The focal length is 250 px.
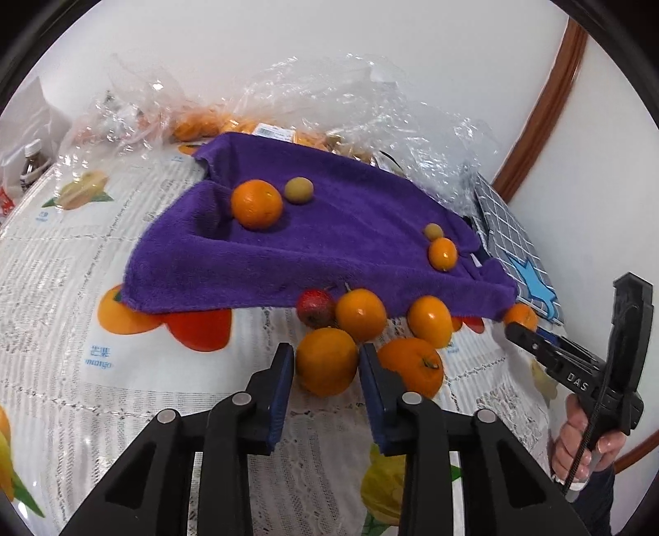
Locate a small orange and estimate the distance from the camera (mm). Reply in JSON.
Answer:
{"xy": [327, 366], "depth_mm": 112}

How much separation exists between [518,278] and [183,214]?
17.15 inches

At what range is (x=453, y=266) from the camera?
27.1 centimetres

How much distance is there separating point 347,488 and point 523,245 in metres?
0.565

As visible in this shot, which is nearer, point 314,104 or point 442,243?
point 442,243

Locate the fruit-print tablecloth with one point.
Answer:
(82, 288)

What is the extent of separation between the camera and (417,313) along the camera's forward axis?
6.86 inches

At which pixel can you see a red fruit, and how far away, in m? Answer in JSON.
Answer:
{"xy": [314, 307], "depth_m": 0.145}

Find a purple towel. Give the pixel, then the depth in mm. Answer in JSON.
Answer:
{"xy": [329, 239], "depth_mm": 215}

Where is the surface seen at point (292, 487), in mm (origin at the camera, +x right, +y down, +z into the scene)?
(-15, 92, 88)

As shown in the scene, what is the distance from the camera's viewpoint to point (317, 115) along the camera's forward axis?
0.340m

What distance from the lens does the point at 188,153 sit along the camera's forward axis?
245mm

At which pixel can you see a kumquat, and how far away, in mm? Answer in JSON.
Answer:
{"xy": [444, 254], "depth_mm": 242}

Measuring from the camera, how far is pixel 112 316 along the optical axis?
0.103 m

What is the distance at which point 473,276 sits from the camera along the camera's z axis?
277mm

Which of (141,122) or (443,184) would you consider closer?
(141,122)

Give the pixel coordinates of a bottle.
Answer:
[30, 164]

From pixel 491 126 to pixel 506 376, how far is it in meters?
0.620

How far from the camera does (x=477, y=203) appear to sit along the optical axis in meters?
0.403

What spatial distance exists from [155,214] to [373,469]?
0.764 feet

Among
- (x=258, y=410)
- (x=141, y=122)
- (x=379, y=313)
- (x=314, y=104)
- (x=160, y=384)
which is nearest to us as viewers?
(x=258, y=410)

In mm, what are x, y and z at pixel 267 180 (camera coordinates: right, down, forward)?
(-63, -113, 249)

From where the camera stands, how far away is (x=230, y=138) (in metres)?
0.231
